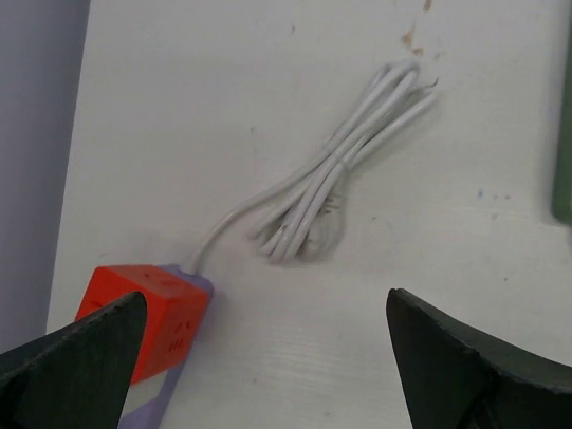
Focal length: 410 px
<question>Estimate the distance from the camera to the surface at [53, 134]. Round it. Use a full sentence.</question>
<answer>The surface at [53, 134] appears at a camera distance of 40 cm.</answer>
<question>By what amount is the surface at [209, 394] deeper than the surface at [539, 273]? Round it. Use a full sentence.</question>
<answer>The surface at [209, 394] is more remote from the camera than the surface at [539, 273] by 5 cm.</answer>
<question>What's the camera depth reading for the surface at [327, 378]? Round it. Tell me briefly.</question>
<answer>The surface at [327, 378] sits 31 cm from the camera.</answer>
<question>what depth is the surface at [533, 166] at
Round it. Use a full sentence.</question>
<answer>The z-distance from the camera to the surface at [533, 166] is 29 cm.</answer>
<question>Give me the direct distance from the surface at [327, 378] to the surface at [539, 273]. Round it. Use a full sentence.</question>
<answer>distance from the surface at [327, 378] to the surface at [539, 273] is roughly 17 cm</answer>
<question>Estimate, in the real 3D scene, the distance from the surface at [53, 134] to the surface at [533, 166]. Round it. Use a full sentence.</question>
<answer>The vector from the surface at [53, 134] to the surface at [533, 166] has a length of 41 cm.</answer>
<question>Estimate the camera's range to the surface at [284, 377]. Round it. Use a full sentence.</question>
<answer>The distance between the lens and the surface at [284, 377] is 32 cm.</answer>
